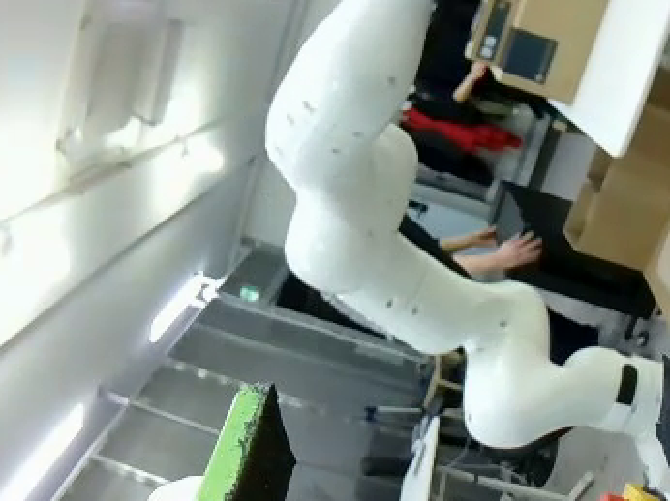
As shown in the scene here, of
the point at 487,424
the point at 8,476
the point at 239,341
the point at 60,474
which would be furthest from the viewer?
the point at 239,341

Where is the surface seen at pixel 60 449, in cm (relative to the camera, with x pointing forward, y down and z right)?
(363.4, 109.6, -154.4)

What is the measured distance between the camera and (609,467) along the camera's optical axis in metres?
2.793

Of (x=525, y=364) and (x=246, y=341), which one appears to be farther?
(x=246, y=341)

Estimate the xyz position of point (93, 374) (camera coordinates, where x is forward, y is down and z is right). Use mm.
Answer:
(3838, 700, -1384)

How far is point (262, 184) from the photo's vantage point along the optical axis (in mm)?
5764

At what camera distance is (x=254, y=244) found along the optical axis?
19.592 feet

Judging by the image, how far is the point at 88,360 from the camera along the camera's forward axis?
3.741 m

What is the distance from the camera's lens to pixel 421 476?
2.883 meters

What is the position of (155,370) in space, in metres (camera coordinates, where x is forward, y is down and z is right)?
(4.585, 0.795, -1.206)

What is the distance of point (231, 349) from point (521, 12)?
3.429m

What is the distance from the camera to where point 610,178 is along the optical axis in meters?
2.230

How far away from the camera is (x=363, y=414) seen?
177.41 inches

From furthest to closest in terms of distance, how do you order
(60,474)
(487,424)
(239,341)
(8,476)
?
(239,341) > (60,474) > (8,476) > (487,424)

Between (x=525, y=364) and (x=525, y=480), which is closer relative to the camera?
(x=525, y=364)

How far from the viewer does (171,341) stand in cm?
481.9

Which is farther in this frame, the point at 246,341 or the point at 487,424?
the point at 246,341

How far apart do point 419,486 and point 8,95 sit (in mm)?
2276

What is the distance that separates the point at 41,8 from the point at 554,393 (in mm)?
2444

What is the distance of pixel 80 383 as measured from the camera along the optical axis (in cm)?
372.0

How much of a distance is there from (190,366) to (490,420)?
158.98 inches

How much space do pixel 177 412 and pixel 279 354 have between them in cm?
93.0

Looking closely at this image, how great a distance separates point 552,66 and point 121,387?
10.718 ft
